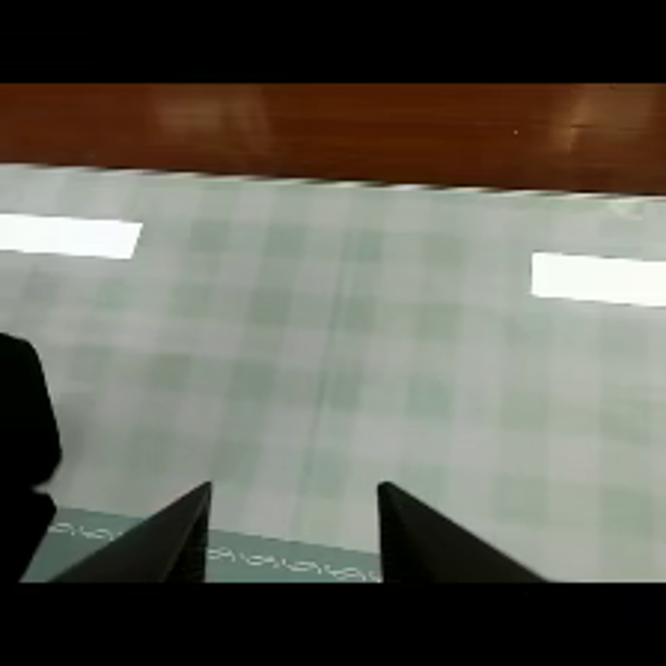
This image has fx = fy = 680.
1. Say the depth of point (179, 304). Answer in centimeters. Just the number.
66.3
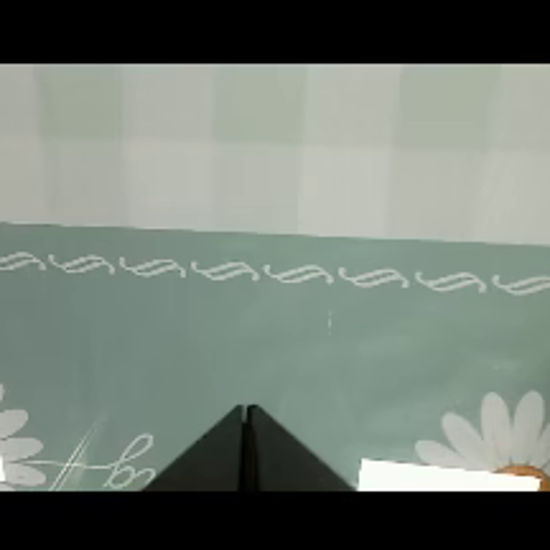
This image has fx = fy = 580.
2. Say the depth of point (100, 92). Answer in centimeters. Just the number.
27.5
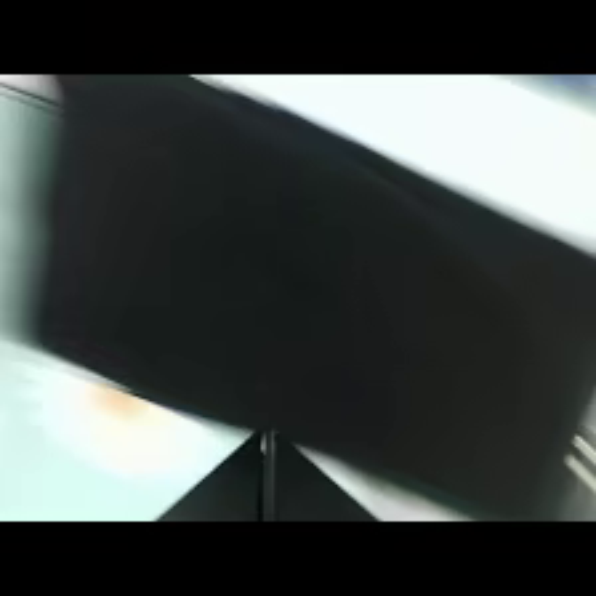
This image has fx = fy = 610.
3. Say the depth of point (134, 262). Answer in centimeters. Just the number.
46.0
